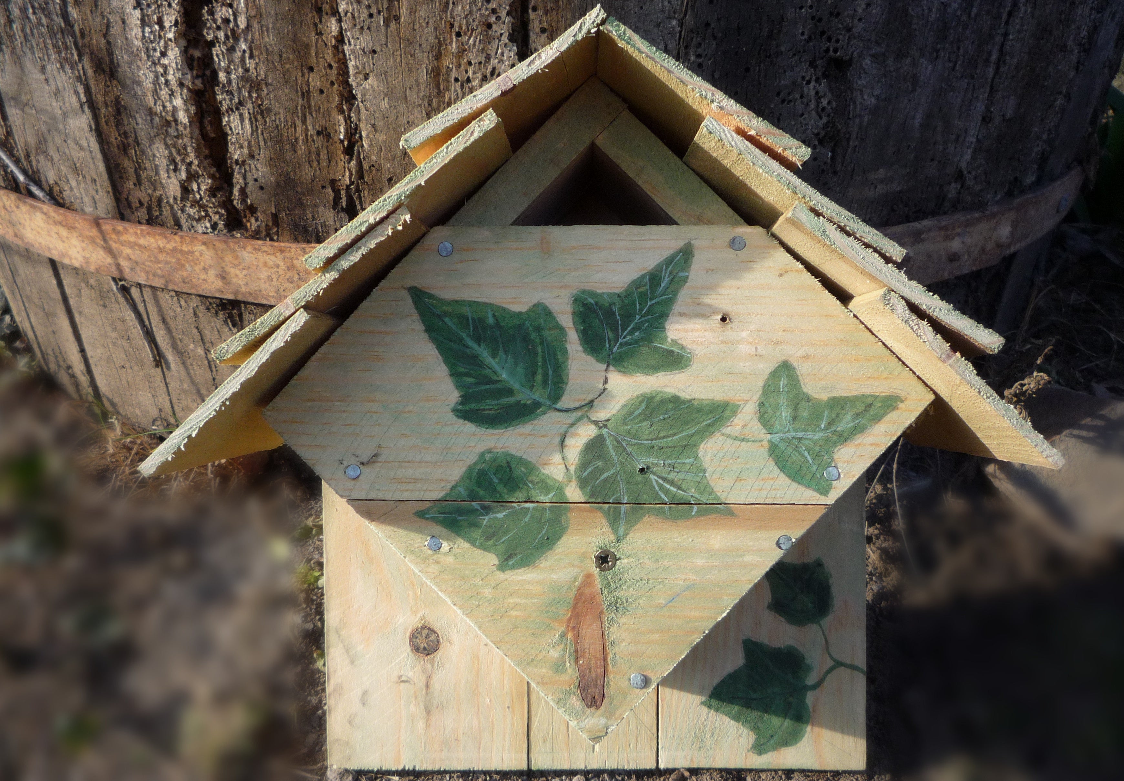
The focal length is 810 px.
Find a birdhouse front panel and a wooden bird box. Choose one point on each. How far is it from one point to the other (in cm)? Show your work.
Birdhouse front panel: at (595, 433), depth: about 31.7 cm
Wooden bird box: at (602, 426), depth: about 31.6 cm
Difference in the image plane: about 0.4 cm
Depth difference = 31.7 - 31.6 = 0.1 cm
Distance = sqrt(difference in the image plane^2 + depth difference^2) = sqrt(0.4^2 + 0.1^2) = 0.4 cm
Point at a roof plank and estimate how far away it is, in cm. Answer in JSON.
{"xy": [873, 275], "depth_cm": 28.5}
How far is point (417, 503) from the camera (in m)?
0.319
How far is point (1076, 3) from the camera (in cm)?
46.3
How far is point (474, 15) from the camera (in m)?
0.388
